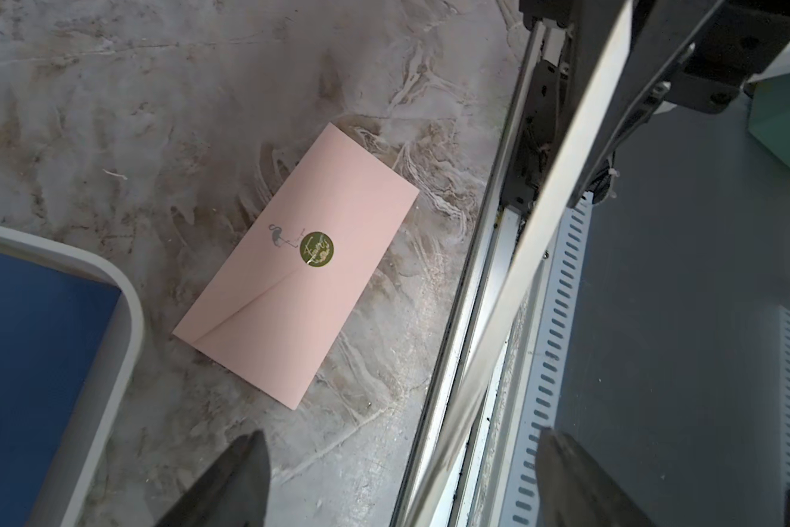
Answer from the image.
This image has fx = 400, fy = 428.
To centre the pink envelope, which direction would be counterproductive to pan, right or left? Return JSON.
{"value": "right"}
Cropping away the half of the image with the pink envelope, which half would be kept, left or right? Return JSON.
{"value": "right"}
